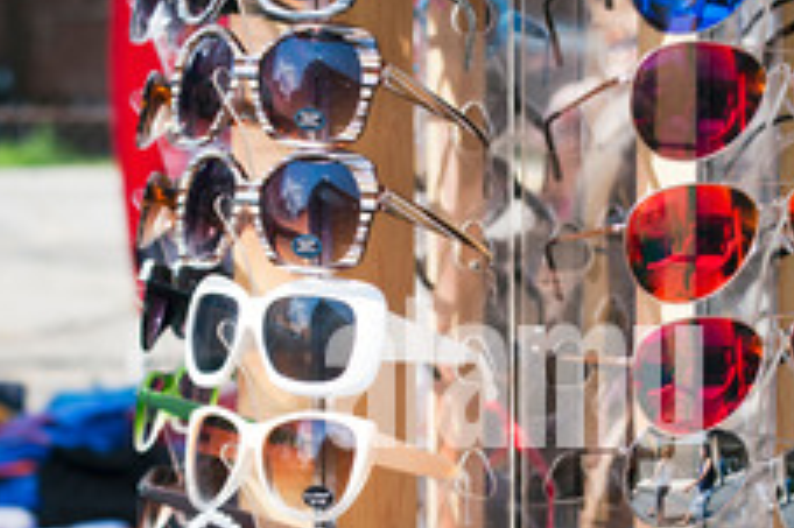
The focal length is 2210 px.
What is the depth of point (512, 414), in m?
1.02
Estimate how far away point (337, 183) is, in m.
0.97
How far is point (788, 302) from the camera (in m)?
1.04
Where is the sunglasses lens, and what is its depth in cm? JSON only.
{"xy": [697, 99], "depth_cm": 96.5}
